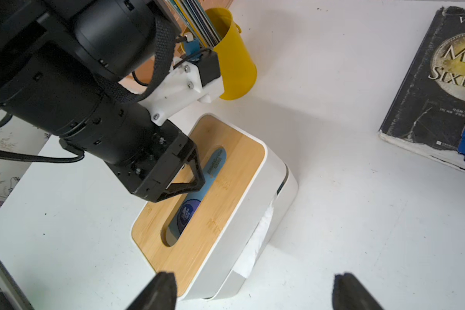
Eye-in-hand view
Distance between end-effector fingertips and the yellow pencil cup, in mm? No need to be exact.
374 millimetres
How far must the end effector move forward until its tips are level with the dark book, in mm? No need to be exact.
245 millimetres
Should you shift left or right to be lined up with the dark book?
Right
